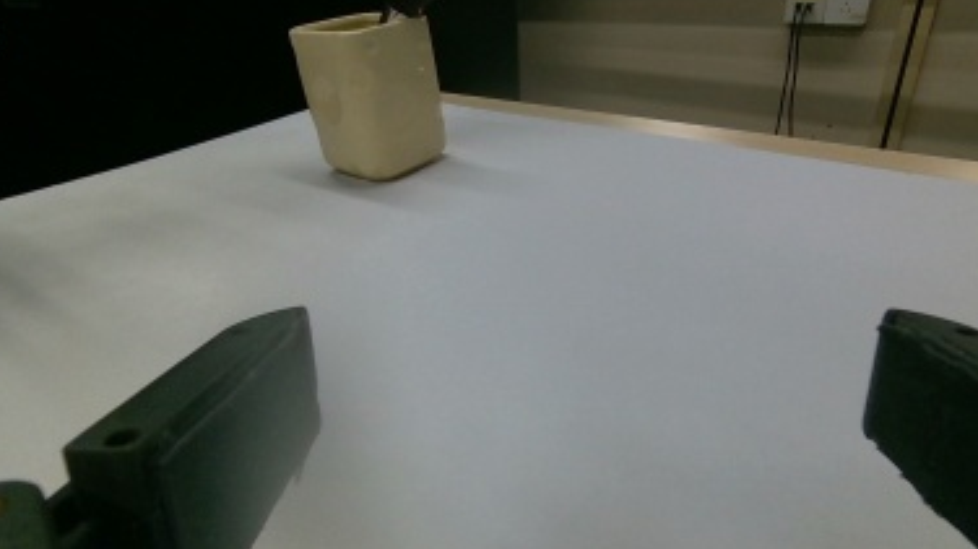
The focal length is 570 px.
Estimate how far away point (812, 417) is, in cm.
20.1
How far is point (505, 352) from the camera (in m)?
0.248
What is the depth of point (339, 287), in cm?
30.6
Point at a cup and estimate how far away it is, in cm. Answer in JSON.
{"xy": [365, 61], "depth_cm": 38.3}
